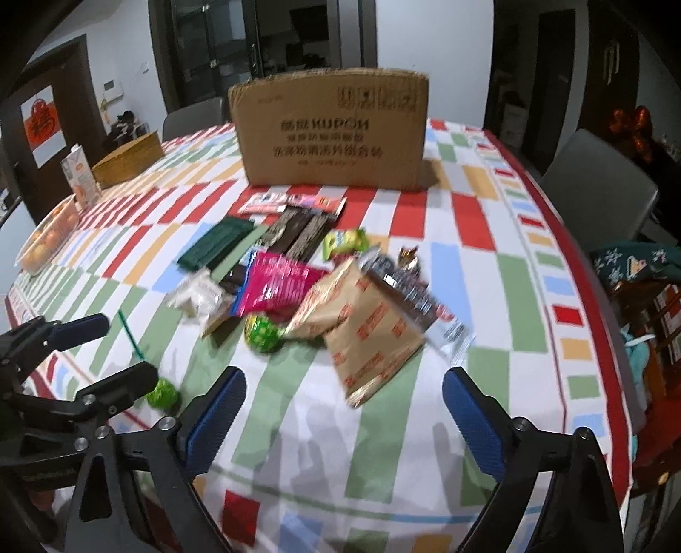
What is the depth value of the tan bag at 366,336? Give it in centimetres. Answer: 15.0
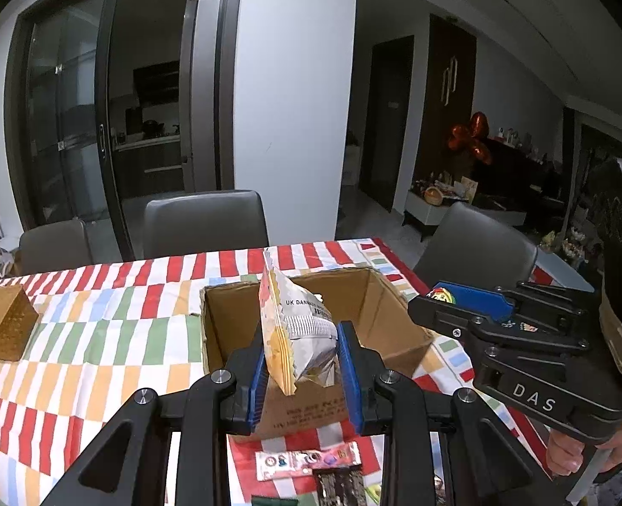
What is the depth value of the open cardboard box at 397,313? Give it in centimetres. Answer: 31.6
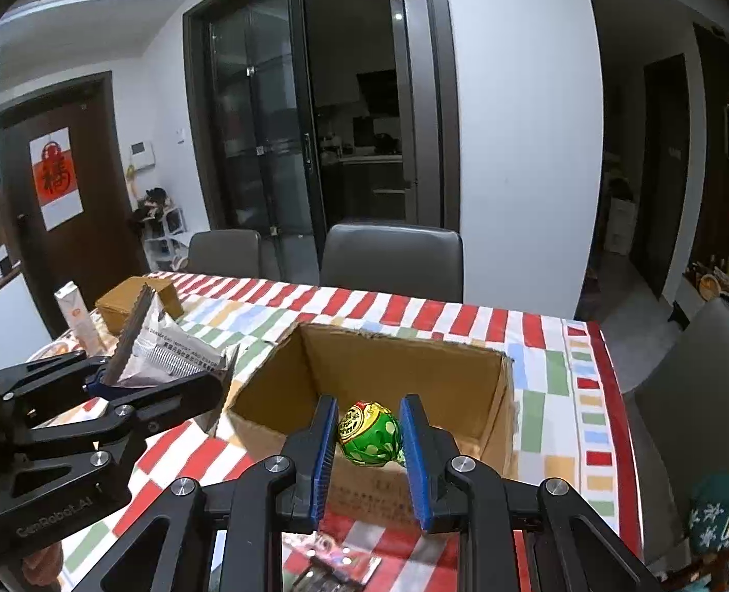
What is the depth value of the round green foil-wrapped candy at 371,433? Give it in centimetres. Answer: 10.3
